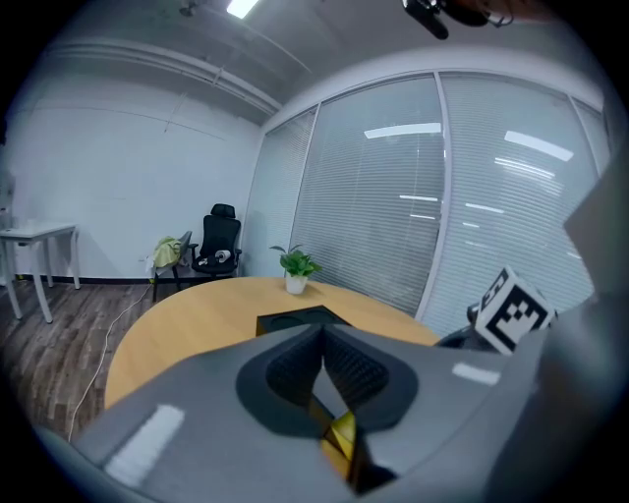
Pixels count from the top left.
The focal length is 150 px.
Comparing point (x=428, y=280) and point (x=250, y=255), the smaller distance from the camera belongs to point (x=428, y=280).
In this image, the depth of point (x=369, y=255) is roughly 84.9 centimeters.
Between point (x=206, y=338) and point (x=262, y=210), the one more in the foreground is point (x=206, y=338).
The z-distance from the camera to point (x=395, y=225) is 75.3 centimeters.
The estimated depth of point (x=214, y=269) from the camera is 145.6 centimeters.
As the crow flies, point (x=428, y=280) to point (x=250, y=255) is 184.2 centimeters.
